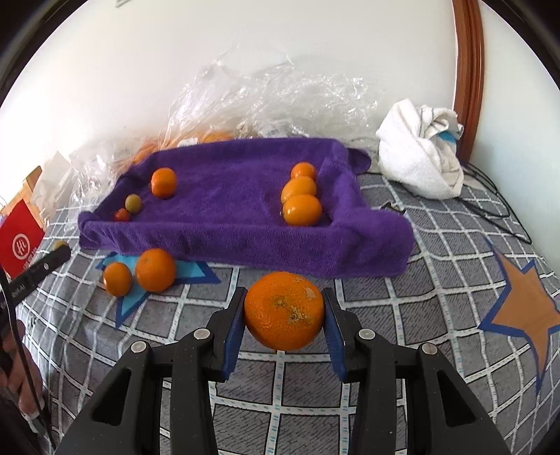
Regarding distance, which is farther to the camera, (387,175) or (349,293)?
(387,175)

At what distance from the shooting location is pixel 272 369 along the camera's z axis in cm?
12.1

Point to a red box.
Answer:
(19, 242)

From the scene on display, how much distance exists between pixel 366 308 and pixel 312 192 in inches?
4.95

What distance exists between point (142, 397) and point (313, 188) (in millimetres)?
216

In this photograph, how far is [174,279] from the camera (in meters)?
0.178

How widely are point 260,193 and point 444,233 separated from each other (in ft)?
0.714

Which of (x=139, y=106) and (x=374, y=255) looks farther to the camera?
(x=139, y=106)

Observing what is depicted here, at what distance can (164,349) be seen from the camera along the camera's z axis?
67 mm

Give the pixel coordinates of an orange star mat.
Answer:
(525, 308)

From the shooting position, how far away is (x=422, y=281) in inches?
5.94

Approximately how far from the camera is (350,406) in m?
0.099

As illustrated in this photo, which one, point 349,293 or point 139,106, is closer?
point 349,293

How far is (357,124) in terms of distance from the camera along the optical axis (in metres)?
0.350

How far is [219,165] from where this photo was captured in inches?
12.63

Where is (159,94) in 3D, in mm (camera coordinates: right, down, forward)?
(-293, -339, 361)

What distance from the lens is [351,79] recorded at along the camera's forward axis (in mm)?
274

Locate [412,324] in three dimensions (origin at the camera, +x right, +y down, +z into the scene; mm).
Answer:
(94, 63, 129)

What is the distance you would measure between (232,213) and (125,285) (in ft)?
0.445
